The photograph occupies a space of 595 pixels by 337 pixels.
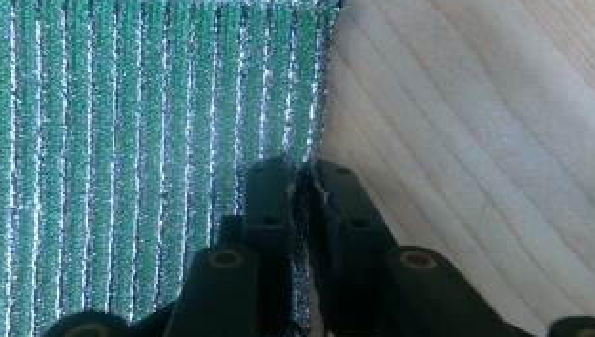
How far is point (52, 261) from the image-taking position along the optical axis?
0.100 m

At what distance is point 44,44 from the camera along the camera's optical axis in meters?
0.093

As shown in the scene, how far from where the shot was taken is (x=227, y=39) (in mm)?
96

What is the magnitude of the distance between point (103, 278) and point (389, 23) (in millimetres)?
102

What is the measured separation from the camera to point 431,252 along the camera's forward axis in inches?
2.93

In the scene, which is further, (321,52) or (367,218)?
(321,52)

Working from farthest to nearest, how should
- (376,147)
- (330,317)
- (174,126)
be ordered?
1. (376,147)
2. (174,126)
3. (330,317)

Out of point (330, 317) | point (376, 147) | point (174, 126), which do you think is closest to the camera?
point (330, 317)

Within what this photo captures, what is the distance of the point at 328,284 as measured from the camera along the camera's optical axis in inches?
3.06

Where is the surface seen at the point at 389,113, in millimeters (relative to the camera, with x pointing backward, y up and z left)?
(-118, 15, -25)

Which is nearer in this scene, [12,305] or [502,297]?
[12,305]

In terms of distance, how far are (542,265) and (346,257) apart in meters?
0.077

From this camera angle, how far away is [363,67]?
11.7cm

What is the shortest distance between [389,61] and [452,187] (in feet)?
0.128

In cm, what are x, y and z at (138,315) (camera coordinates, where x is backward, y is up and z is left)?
(-10.3, -3.8, 4.1)

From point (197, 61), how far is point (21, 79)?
43 millimetres

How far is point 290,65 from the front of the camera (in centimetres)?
9.7

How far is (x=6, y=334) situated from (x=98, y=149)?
57 millimetres

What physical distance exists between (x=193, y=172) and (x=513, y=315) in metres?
0.098

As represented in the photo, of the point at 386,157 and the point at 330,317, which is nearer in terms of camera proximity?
the point at 330,317

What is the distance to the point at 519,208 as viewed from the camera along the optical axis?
0.120 metres

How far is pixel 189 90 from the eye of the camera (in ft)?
0.319

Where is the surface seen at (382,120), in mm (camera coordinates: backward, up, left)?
(-118, 13, -23)
